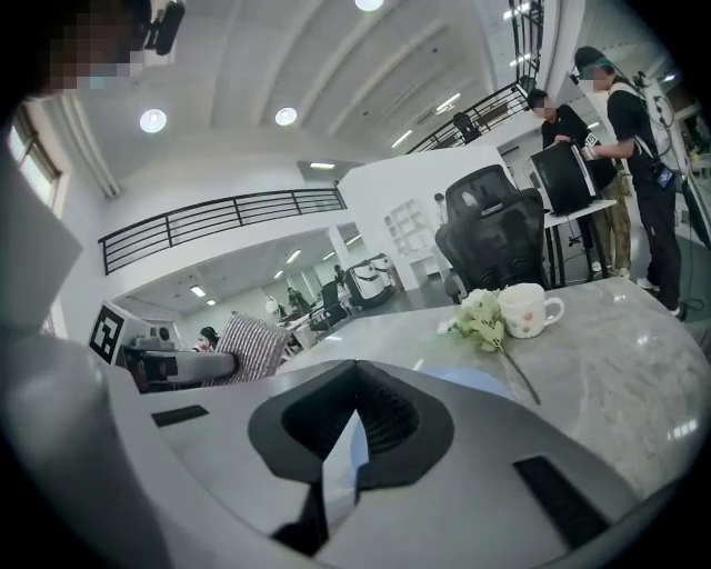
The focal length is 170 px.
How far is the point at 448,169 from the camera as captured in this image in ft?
9.050

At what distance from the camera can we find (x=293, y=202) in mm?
3712

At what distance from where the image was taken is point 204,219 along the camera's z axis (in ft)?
8.393

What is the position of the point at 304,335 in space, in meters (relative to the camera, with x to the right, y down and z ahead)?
(-0.908, 0.985, 2.740)

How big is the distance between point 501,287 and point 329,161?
5394 millimetres

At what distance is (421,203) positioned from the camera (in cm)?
330.4

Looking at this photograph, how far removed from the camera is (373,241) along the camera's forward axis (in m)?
4.285

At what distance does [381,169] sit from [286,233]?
2.680 m

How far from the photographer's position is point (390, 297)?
3858 mm

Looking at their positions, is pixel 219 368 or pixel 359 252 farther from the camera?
pixel 359 252

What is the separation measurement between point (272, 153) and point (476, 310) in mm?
5280

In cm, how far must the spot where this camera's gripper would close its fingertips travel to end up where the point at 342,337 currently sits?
74.1

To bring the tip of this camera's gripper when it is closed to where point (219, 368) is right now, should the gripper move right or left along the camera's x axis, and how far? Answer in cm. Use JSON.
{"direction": "left", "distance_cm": 13.4}

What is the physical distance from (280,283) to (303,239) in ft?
6.136

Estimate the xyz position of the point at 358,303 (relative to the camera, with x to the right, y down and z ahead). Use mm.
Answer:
(10, 597, 3803)

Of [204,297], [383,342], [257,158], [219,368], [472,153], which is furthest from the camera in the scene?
[204,297]

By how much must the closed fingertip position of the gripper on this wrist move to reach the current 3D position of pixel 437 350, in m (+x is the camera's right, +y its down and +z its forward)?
(0.213, 0.136, 0.288)

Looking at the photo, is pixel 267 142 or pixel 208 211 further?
pixel 267 142

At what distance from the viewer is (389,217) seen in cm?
383.9

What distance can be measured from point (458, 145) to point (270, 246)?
5.401 meters

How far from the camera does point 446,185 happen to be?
9.468ft

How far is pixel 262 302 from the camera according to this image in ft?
16.308

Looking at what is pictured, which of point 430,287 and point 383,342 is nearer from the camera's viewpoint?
point 383,342

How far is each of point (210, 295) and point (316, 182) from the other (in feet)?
14.828

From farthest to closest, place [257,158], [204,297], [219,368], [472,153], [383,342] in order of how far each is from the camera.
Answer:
[204,297]
[257,158]
[472,153]
[383,342]
[219,368]

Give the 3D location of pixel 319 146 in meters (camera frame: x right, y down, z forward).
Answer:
(-1.163, -3.981, 4.277)

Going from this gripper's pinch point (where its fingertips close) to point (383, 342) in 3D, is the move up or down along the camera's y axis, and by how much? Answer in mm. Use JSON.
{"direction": "down", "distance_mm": 180}
